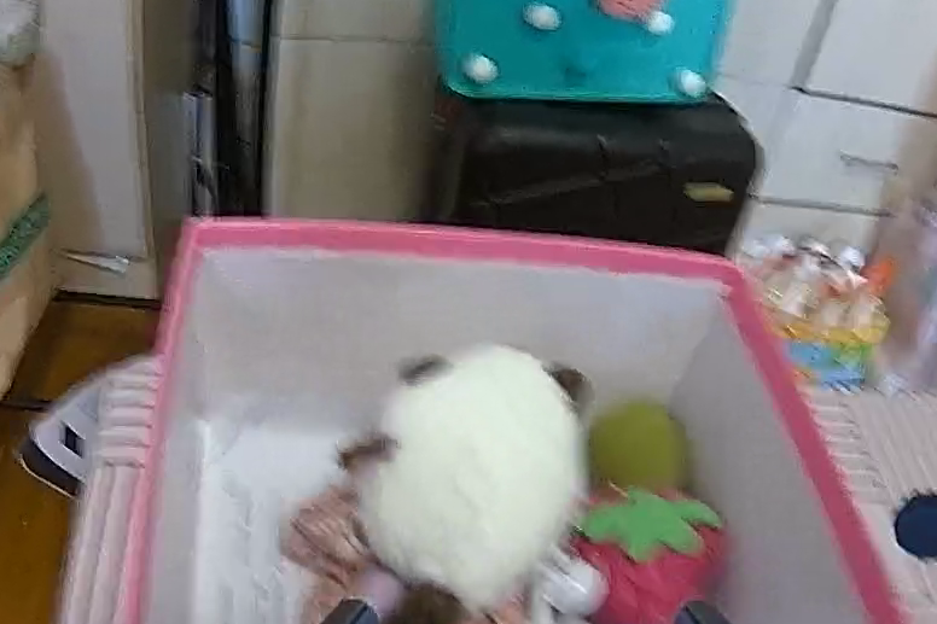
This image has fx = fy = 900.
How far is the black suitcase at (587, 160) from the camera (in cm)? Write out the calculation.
True span ≈ 35.3 cm
Edge pixels: (433, 144), (753, 179)
Span in the image = √((753 − 433)² + (179 − 144)²) = 322 px
Depth = focal length × true span / span in the image = 900 × 35.3 / 322 = 98.7 cm
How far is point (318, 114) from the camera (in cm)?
103.3
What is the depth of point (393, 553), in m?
0.28
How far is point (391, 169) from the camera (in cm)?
111.7
